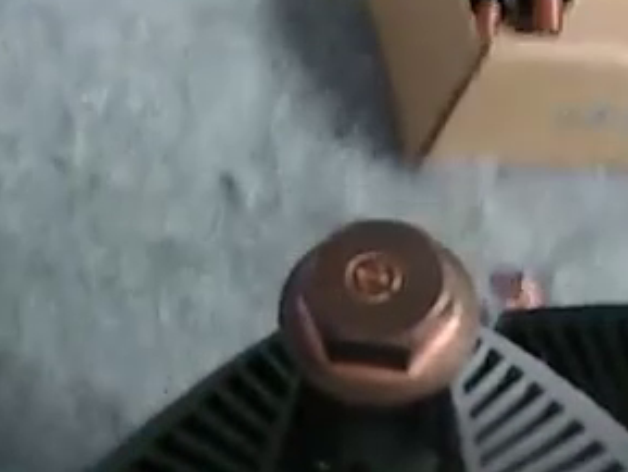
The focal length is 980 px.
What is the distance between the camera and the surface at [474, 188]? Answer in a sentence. The estimated depth of the surface at [474, 188] from the camera is 9.7 inches.
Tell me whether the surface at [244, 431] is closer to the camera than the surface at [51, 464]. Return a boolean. True
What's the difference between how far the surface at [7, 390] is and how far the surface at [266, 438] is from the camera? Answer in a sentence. The surface at [7, 390] is more remote from the camera than the surface at [266, 438] by 3.5 inches.
